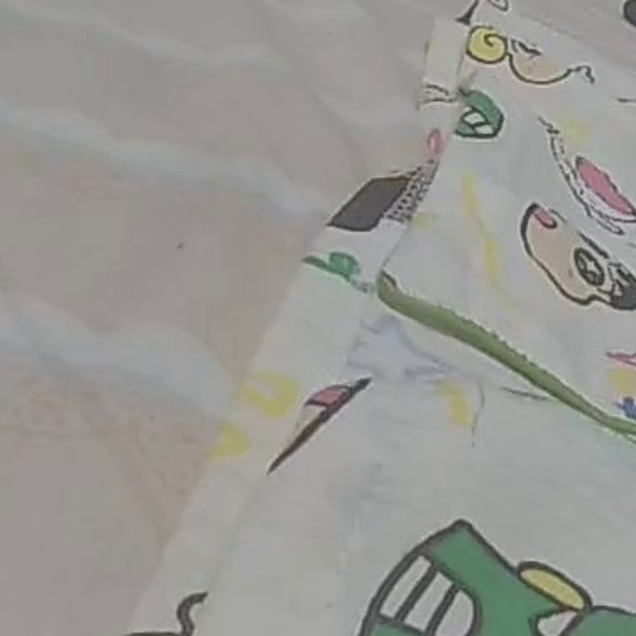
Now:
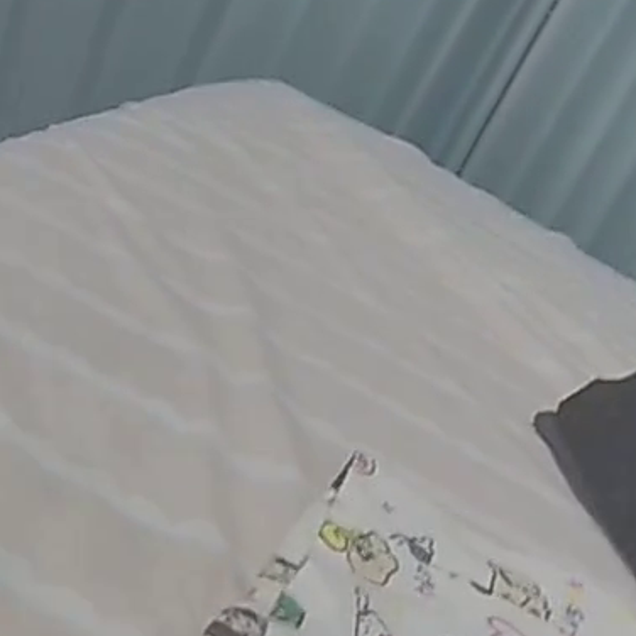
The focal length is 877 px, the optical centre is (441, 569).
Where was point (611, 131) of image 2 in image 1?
out of view
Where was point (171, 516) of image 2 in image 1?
[203, 47]
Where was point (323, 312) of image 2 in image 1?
out of view
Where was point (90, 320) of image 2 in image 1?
out of view
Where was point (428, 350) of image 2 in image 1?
out of view
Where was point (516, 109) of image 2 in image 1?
out of view
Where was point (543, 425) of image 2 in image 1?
out of view
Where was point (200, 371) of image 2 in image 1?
out of view
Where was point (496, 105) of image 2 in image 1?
out of view
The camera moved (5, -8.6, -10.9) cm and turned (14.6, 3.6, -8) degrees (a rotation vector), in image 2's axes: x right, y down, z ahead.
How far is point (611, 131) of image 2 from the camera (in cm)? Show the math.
In image 1: out of view, so can't triangulate
Depth ~ 149.0 cm
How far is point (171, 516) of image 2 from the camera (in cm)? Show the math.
In image 1: (203, 47)
Lens distortion: too large to triangulate
Depth ~ 39.1 cm
